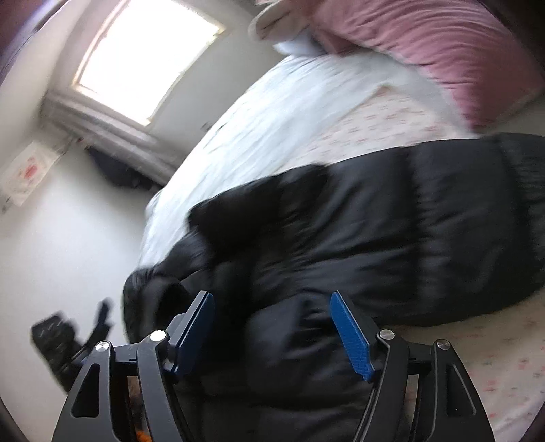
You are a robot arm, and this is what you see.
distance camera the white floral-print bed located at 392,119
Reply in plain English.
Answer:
The distance between the lens and the white floral-print bed located at 392,119 is 300 millimetres.
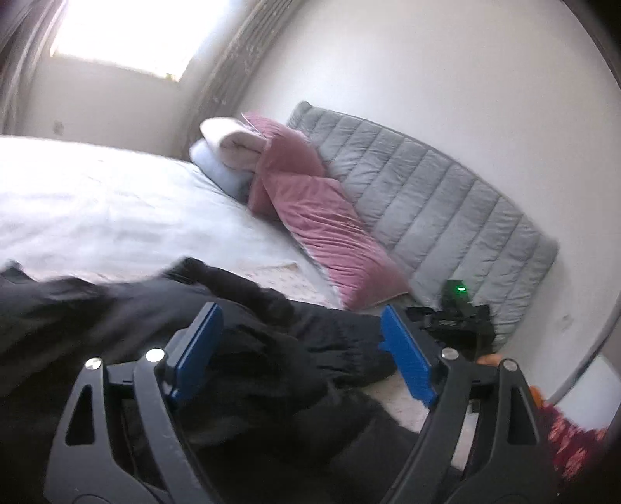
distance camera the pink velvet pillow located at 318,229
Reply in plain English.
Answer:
The distance between the lens and the pink velvet pillow located at 318,229 is 894 millimetres.
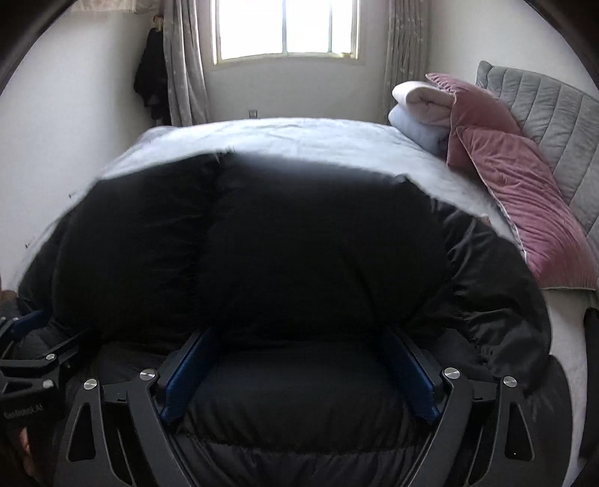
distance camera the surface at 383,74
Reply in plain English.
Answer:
The distance between the lens and the surface at 383,74 is 1613 millimetres.
